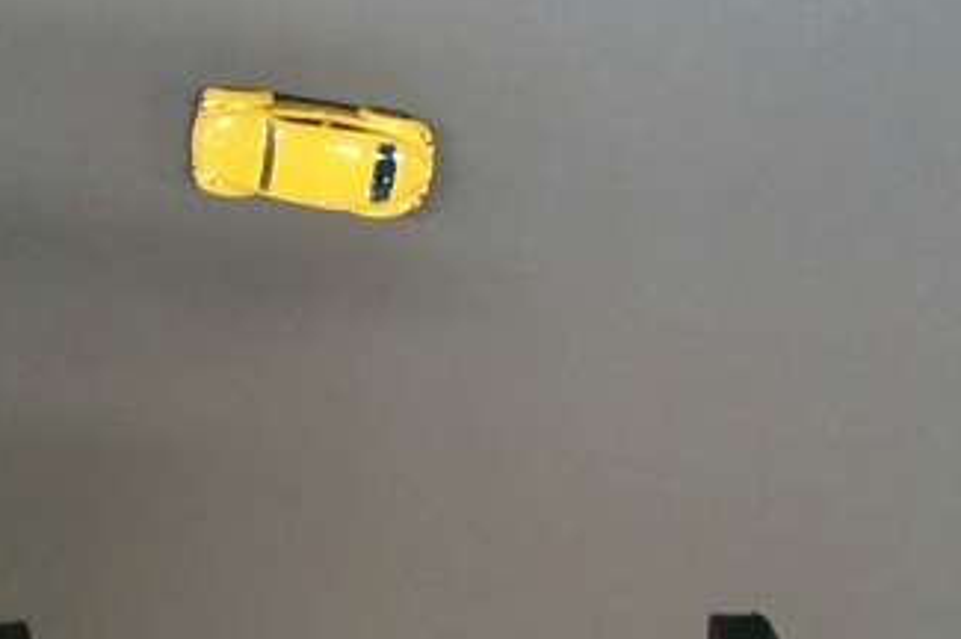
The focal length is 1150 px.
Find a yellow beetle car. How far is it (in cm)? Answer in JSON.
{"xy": [314, 155], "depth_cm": 47.8}
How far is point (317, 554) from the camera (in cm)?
56.5
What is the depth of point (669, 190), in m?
0.52
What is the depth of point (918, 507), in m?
0.55
